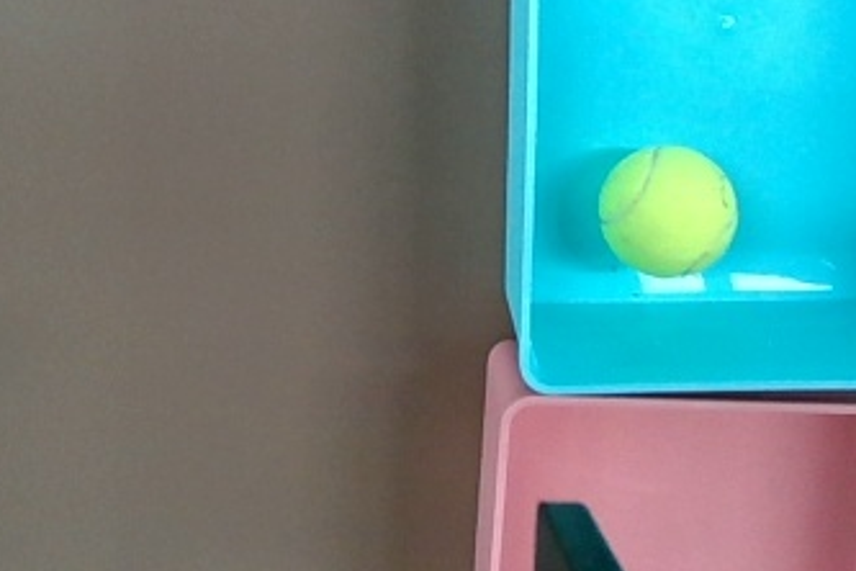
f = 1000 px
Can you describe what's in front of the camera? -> Two open plastic containers sit next to each other on the right, with a tennis ball inside the upper one. A dark, angular shape pokes into view over the lower one, and the left side is a plain brownish-grey surface.
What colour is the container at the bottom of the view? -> The container at the bottom is pink.
Relative to the gripper, is the blue bin at [523, 6] on the left? Write 1 for yes and 0 for no. -> 0
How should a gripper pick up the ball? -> Come down from above with the jaws open wider than the ball, keep clear of the container's walls, and close gently around its middle.
